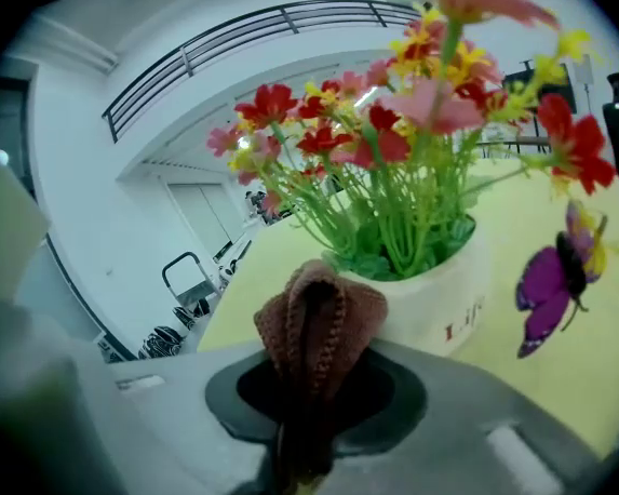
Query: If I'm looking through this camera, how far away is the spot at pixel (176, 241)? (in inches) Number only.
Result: 101.7
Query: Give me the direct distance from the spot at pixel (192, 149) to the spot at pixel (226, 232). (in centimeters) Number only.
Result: 263.4
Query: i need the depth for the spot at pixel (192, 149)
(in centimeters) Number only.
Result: 282.8
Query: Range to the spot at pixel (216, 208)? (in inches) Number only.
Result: 189.9
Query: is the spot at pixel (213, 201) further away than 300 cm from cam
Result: Yes.
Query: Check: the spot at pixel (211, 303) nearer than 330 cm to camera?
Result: Yes.
